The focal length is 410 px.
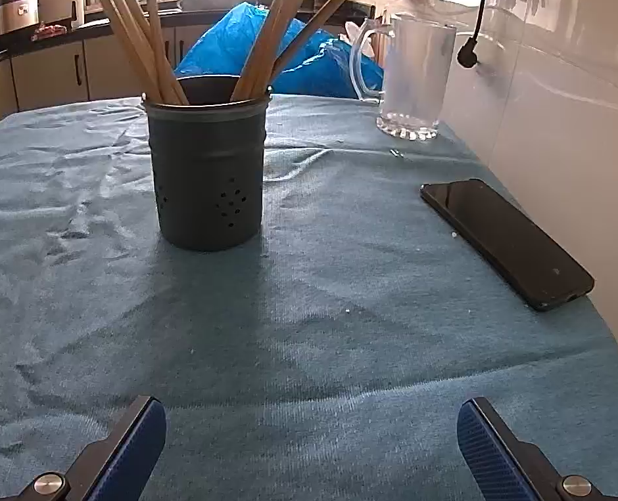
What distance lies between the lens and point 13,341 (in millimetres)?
185

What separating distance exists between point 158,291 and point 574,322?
277 millimetres

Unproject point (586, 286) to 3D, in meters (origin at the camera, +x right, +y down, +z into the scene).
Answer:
(0.209, 0.022, 0.252)

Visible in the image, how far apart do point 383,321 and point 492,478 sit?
0.15 m

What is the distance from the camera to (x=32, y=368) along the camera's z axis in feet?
0.57

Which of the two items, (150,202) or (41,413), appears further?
(150,202)

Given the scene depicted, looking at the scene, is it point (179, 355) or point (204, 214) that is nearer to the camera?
point (179, 355)

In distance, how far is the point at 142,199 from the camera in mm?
311

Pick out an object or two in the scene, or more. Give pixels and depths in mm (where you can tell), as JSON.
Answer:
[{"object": "dark perforated utensil holder", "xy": [210, 170], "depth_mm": 230}, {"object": "clear glass mug", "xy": [407, 78]}, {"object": "black phone", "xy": [506, 242], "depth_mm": 290}]

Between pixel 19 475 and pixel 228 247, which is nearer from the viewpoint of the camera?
pixel 19 475

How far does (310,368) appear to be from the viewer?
0.641 ft

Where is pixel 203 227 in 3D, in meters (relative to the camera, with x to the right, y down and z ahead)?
(-0.067, -0.015, 0.253)

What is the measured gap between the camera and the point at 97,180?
1.104 ft

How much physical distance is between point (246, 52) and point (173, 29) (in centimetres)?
73.4

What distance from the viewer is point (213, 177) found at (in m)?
0.23

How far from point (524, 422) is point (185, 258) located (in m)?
0.23

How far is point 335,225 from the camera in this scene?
30.1cm

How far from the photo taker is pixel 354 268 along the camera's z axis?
261 millimetres
